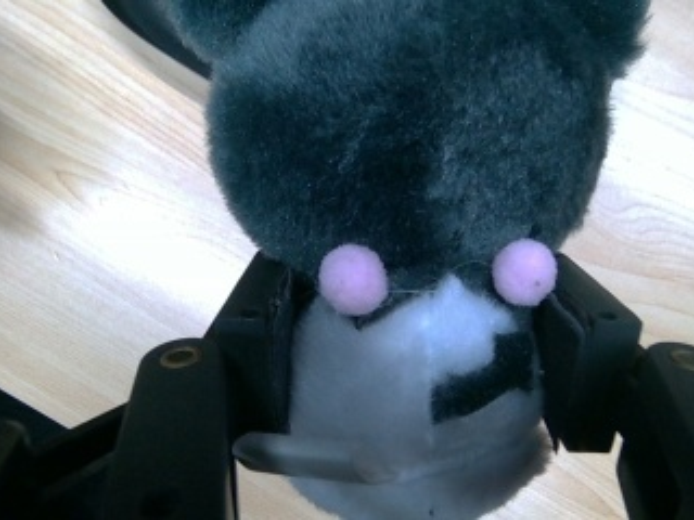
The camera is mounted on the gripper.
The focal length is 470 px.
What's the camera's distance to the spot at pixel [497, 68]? I'd say 6.5 cm.
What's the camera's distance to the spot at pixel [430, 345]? I'd say 7.3 cm.
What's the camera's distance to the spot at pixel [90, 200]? I'd say 28.9 cm.
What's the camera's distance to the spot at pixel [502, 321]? I'd say 7.8 cm.
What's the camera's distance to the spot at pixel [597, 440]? I'd say 7.5 cm.
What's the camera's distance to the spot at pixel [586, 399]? I'd say 7.3 cm.
